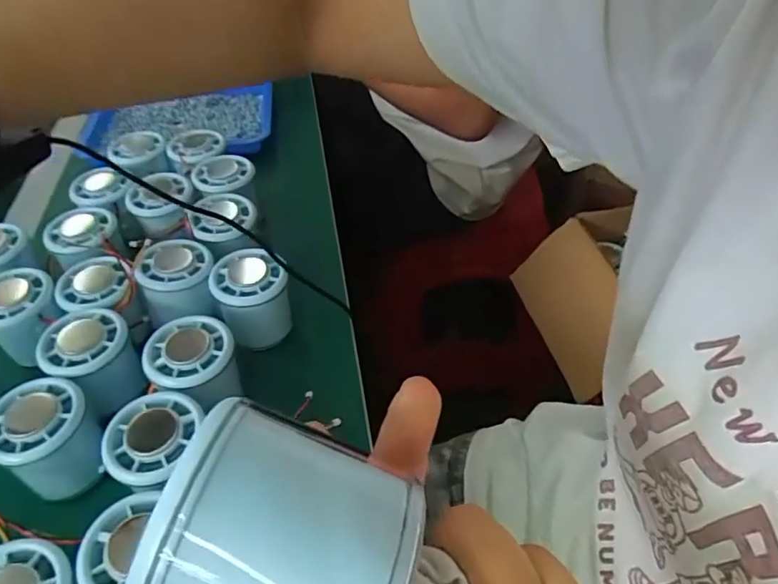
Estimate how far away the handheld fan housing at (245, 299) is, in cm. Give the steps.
Endpoints: (251, 248), (251, 350)
Real size ≈ 7.8 cm
Size in pixels = 350 - 248 = 102 px
Focal length ≈ 550 px
Depth = focal length × real size / size in pixels = 550 × 7.8 / 102 = 42.1 cm
